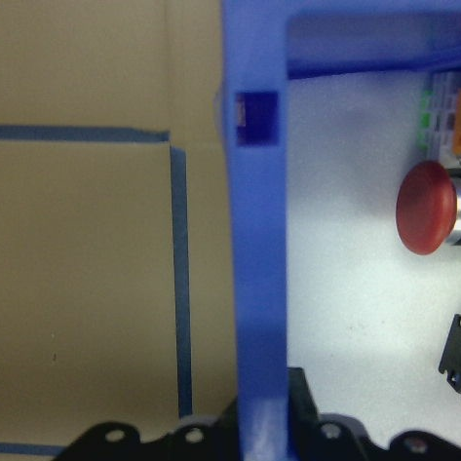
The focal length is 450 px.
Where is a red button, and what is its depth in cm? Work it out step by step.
Position in the image: (427, 195)
Opposite edges: (425, 162), (425, 253)
Size in the image = 253 − 162 = 91 px
Physical size ≈ 5.2 cm
Distance from the camera = focal length × physical size ÷ size in the image = 450 × 5.2 ÷ 91 = 25.7 cm
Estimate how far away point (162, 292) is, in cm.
31.1
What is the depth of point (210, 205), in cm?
29.4
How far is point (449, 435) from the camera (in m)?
0.325
